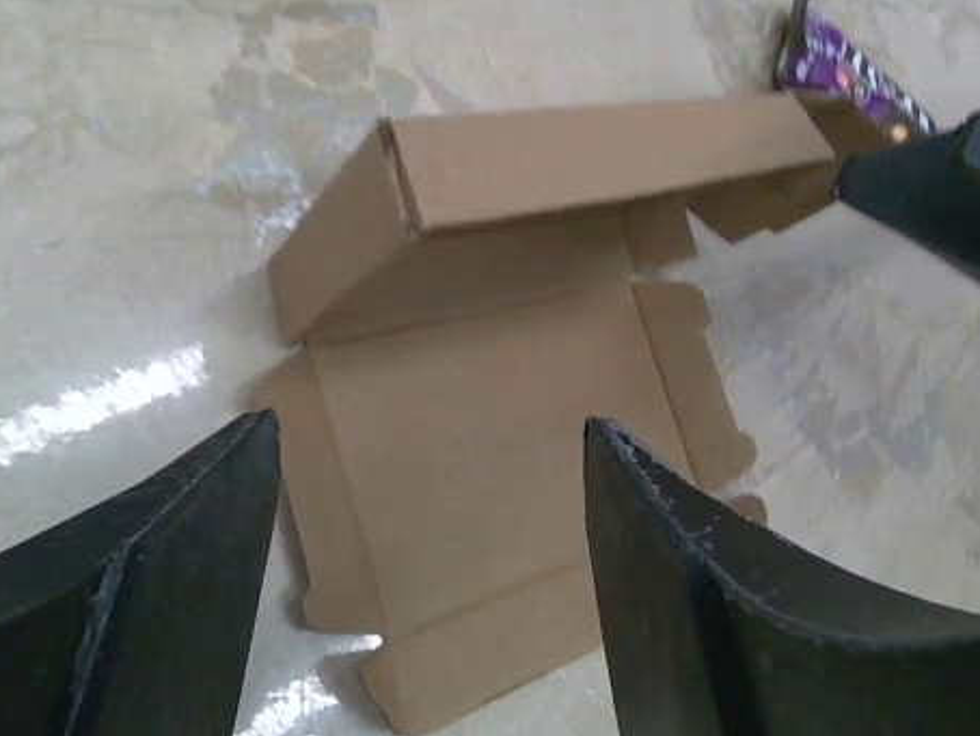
(1) Tell me if the small purple packet is on the right or left side of the gripper as shown in the photo.
Solution: right
(2) Is the gap between the gripper fingertips and the plain brown cardboard box at (458, 298) at most 6 centimeters, measured in a straight line?
Solution: no
(3) To land on the small purple packet, should the plain brown cardboard box at (458, 298) move up or down on screen?
Solution: up
